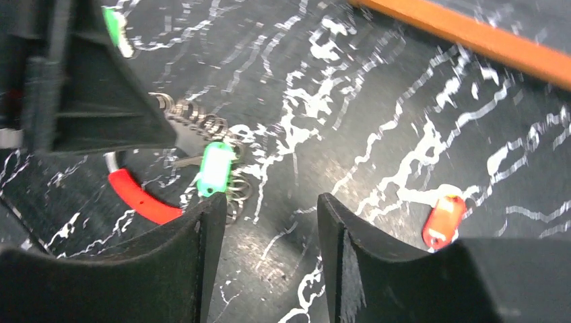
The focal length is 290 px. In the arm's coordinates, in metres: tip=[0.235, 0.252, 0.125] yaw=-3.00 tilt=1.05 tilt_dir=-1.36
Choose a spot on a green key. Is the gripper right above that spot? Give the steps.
Green key: pixel (217, 159)
Spot straight below the gripper: (291, 206)
Error right in the image: about -0.060 m
Error up in the image: about 0.039 m
Image right, in the arm's axes = (cos(yaw), sin(yaw)) = (cos(-3.00), sin(-3.00)) = (-0.990, -0.141)
Image up, in the arm's axes = (-sin(yaw), cos(yaw)) = (0.141, -0.990)
Move = error right * image right + error up * image up = -0.060 * (-0.990, -0.141) + 0.039 * (0.141, -0.990) = (0.065, -0.030) m
Goal = tip + move = (0.235, 0.252) + (0.065, -0.030) = (0.300, 0.222) m
Length of the move = sqrt(0.065^2 + (-0.030)^2) = 0.072 m
Lined up (within 0.02 m)? 0.072 >= 0.02, so no
